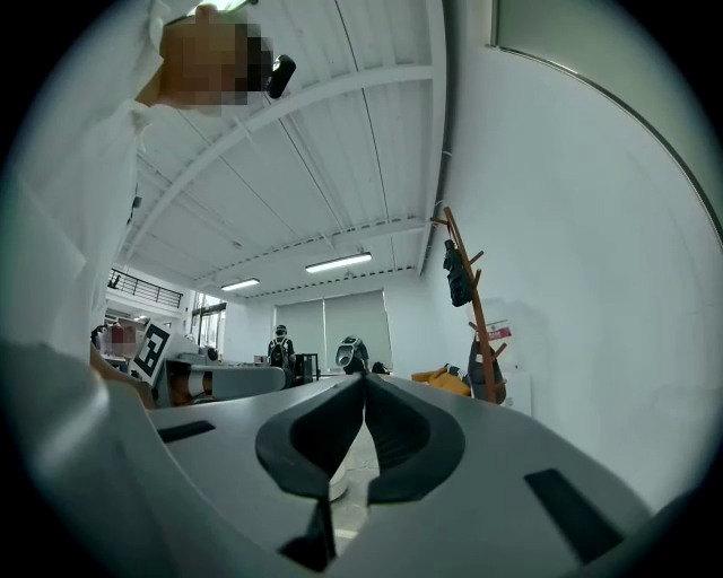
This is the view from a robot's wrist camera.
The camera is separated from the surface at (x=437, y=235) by 2.51 m.
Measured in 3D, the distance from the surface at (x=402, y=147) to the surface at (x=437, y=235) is 1.45 m.
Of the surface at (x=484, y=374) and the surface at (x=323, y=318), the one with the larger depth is the surface at (x=323, y=318).
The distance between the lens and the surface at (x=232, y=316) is 5.22 m.
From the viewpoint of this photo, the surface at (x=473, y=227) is 1.32 m away.
